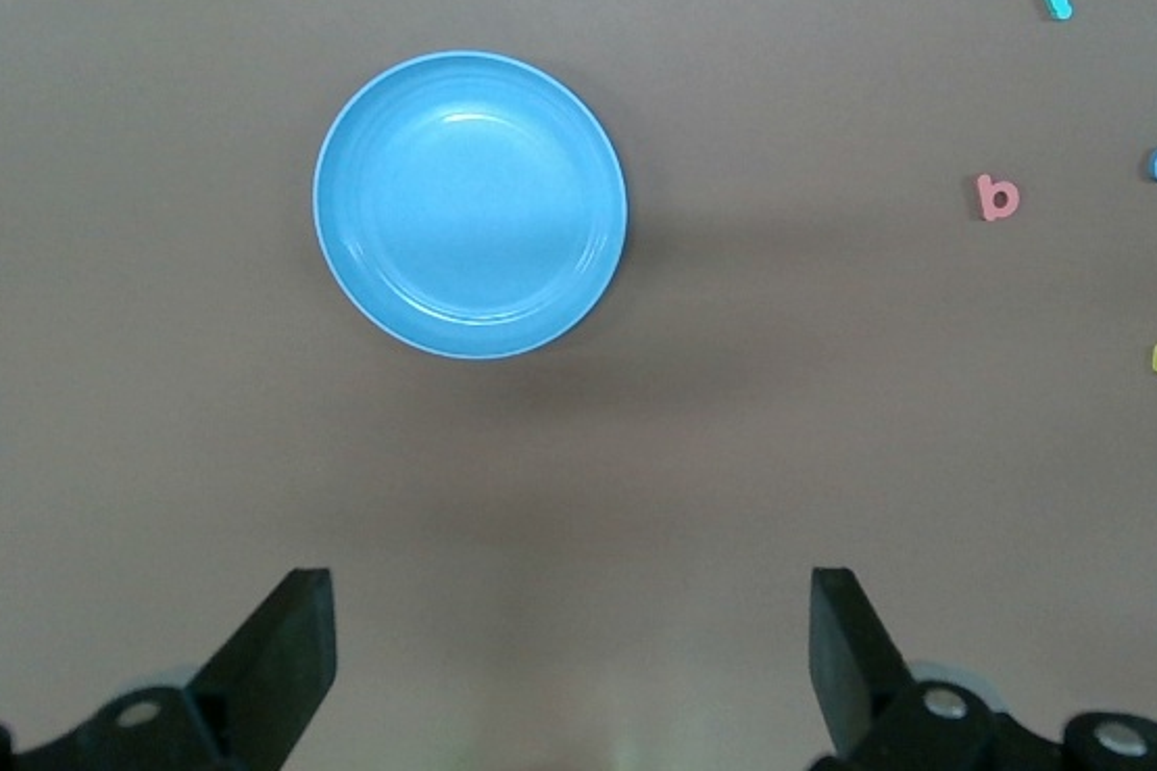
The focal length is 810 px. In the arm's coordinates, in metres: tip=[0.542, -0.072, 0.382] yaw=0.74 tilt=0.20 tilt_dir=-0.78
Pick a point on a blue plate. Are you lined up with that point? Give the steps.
Blue plate: at (468, 182)
Going straight down, the gripper lands at: (602, 214)
Offset right in the picture ~ -0.086 m
Offset up in the picture ~ 0.022 m
Picture right, in the arm's axes = (cos(yaw), sin(yaw)) = (cos(0.74), sin(0.74)) = (0.738, 0.674)
Picture up, in the arm's axes = (-sin(yaw), cos(yaw)) = (-0.674, 0.738)
Move = offset right * picture right + offset up * picture up = -0.086 * (0.738, 0.674) + 0.022 * (-0.674, 0.738) = (-0.078, -0.042) m
New position = tip + move = (0.542, -0.072) + (-0.078, -0.042) = (0.464, -0.114) m
Distance to move = sqrt((-0.078)**2 + (-0.042)**2) = 0.089 m
Lined up (within 0.02 m)? 0.089 >= 0.02, so no
